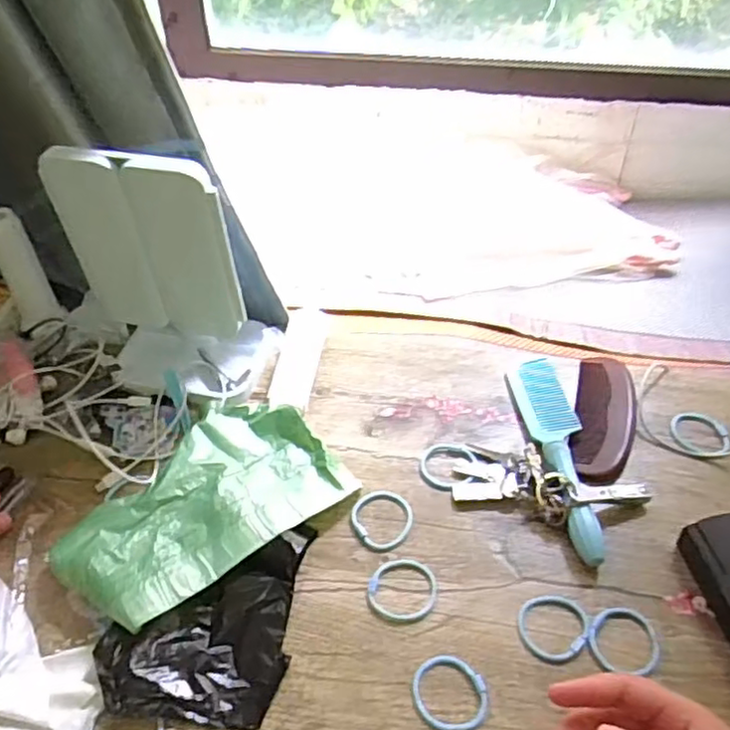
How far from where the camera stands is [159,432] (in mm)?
593

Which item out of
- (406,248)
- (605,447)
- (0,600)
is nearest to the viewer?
(0,600)

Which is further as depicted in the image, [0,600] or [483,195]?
[483,195]

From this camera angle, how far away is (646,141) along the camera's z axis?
3.956 ft

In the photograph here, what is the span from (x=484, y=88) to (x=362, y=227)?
335mm

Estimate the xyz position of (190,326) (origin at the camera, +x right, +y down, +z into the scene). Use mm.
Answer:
(-159, -35, 605)

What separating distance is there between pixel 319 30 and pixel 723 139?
1.860 meters

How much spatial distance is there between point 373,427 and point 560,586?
0.680ft

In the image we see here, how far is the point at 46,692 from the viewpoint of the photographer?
0.436m

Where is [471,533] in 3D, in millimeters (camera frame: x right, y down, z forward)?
(84, 133, 522)

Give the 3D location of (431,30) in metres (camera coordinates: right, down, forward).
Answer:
(0.256, -1.295, 2.581)

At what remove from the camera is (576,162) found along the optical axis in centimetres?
126.0

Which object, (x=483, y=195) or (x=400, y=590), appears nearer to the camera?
(x=400, y=590)

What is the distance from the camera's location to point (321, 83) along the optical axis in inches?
48.45

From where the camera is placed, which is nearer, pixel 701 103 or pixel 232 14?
pixel 701 103

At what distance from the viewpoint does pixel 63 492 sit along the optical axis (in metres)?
0.553

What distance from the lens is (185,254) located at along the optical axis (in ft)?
1.758

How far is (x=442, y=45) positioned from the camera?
2.594 m

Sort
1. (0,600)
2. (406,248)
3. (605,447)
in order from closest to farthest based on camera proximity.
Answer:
1. (0,600)
2. (605,447)
3. (406,248)

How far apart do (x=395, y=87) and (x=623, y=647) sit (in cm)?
103.8

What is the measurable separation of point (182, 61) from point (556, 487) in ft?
3.595

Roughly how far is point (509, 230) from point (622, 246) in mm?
186

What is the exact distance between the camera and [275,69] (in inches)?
48.64
